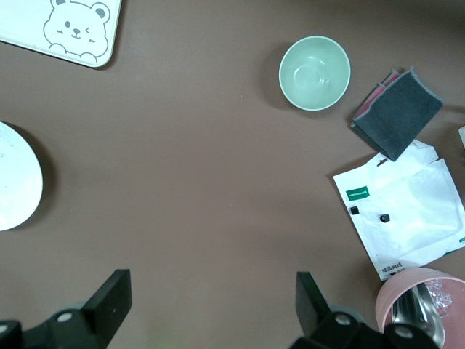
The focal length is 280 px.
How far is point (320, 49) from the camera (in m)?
0.481
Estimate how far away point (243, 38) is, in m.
0.508
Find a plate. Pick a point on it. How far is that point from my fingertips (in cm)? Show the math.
Where the fingertips would meet: at (215, 278), depth ≈ 16.4 cm
Plate: at (22, 181), depth ≈ 55.5 cm
Ahead = object depth - fingertip depth = 55.5 - 16.4 = 39.1 cm
Right of the fingertips ≈ -41.2 cm
Down from the fingertips ≈ -4.8 cm
Distance = √(ahead² + right² + down²) = √(39.1² + (-41.2)² + (-4.8)²) = 57.0 cm
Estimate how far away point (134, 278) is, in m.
0.605
